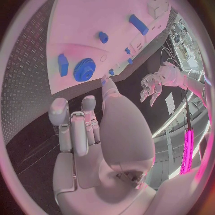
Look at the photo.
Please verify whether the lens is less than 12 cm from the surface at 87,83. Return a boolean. false
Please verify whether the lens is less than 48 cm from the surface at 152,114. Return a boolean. false
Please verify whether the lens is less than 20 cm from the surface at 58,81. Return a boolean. true
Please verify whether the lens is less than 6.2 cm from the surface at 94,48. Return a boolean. false
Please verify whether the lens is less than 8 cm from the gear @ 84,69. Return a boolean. false
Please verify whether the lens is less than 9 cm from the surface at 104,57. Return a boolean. false
